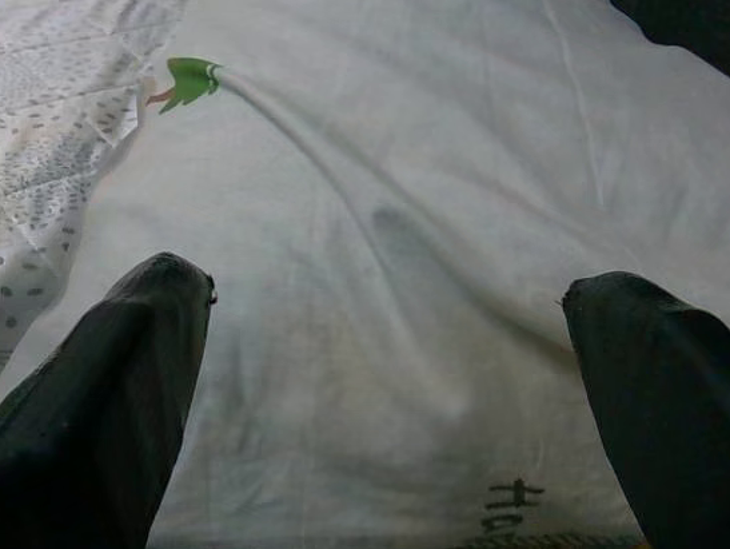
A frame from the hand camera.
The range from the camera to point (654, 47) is 0.27 m.
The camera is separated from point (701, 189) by 0.19 m.
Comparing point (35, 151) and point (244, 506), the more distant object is point (35, 151).
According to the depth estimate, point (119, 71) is 0.51 m from the camera.
